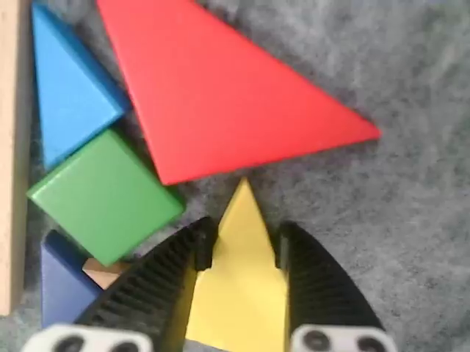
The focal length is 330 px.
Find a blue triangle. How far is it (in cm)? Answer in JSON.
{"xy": [70, 87], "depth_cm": 8.9}
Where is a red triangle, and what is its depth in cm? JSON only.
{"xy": [219, 95], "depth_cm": 8.8}
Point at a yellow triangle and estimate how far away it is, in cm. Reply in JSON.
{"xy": [239, 293], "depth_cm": 12.3}
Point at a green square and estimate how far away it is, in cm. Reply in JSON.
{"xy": [103, 194], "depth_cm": 10.2}
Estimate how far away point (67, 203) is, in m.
0.103
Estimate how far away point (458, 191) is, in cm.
10.9
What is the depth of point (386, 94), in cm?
9.6
